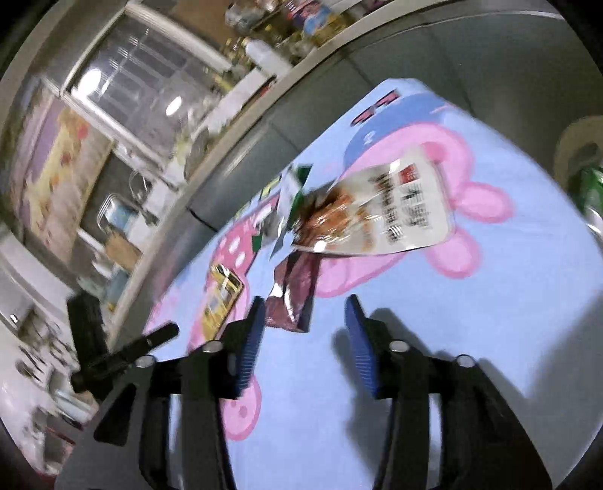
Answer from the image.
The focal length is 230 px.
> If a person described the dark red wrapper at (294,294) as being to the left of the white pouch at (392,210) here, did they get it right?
yes
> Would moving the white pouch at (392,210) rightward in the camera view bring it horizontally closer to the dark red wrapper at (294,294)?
no
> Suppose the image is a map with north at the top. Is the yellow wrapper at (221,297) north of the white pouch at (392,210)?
no
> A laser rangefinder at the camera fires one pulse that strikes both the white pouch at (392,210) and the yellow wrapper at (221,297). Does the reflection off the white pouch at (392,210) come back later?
no
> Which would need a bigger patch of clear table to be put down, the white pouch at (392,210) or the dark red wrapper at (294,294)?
the white pouch
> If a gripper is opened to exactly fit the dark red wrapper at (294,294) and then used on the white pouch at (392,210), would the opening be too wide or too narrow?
too narrow
